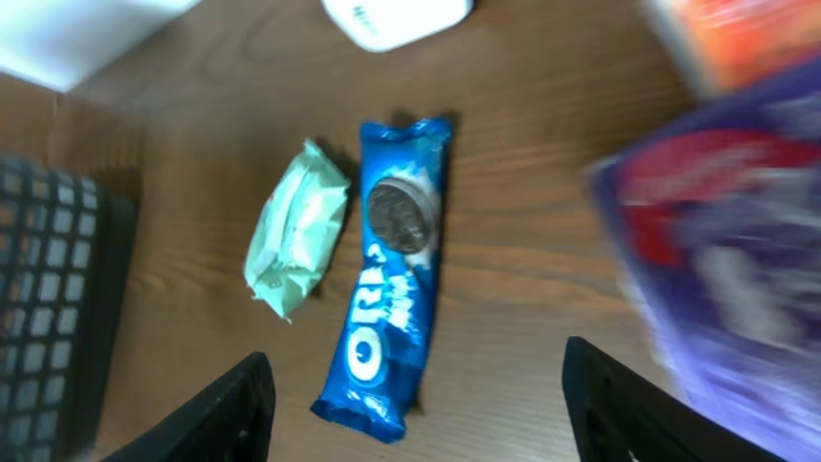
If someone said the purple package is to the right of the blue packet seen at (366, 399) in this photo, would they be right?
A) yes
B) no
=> A
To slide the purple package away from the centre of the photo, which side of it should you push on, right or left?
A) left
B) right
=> A
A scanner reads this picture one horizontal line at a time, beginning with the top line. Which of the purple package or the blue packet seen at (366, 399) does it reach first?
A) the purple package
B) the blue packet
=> A
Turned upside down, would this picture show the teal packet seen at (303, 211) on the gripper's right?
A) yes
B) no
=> A
